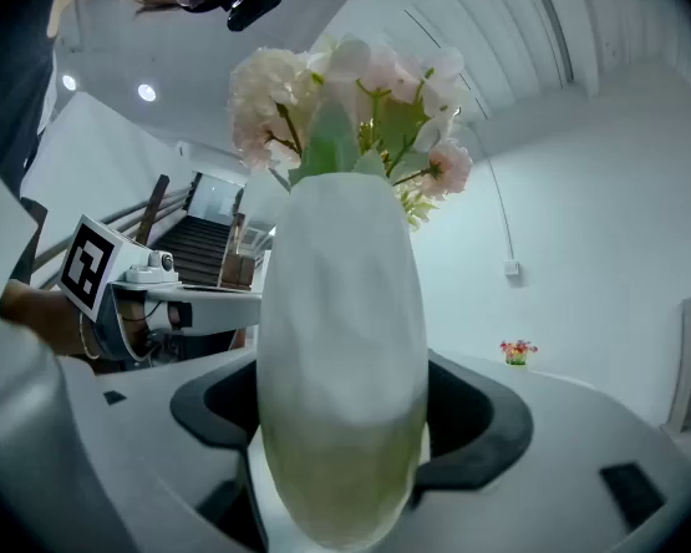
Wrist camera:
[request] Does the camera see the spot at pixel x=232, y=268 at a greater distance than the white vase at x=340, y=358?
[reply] yes
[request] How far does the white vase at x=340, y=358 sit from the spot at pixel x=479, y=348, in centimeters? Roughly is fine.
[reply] 132 cm
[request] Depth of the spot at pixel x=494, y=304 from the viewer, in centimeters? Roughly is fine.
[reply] 95 cm
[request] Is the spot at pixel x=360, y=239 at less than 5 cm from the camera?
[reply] no
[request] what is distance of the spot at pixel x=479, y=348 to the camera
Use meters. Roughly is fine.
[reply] 0.99 m
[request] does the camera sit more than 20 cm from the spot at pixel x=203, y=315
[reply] no
